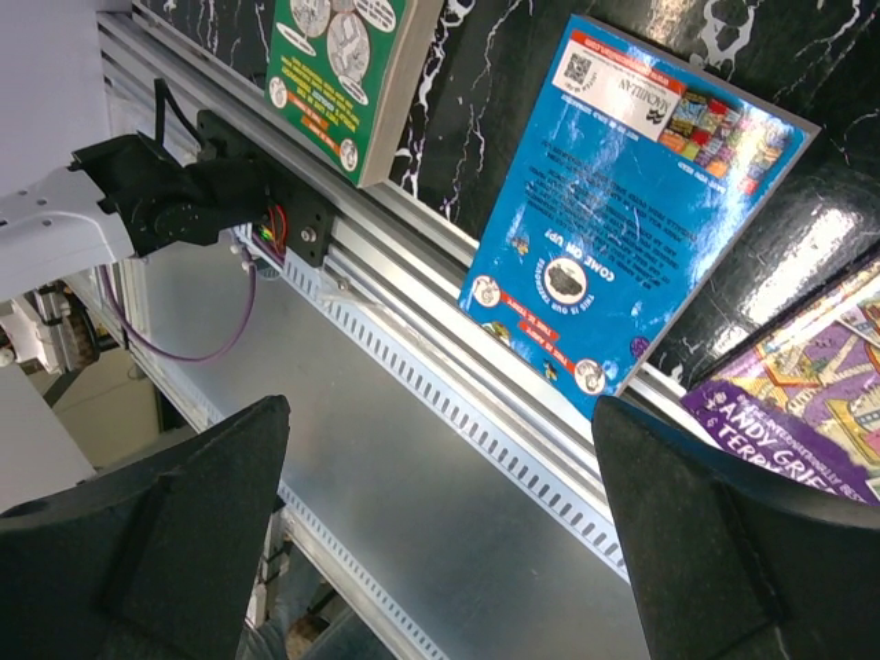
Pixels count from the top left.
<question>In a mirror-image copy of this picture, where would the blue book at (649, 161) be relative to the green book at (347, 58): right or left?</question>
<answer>Left</answer>
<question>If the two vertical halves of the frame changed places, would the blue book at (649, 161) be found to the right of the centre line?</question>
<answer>No</answer>
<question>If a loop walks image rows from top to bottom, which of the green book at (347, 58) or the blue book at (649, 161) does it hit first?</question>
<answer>The green book</answer>
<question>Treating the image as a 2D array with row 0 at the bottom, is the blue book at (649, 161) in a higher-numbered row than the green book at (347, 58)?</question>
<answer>No</answer>
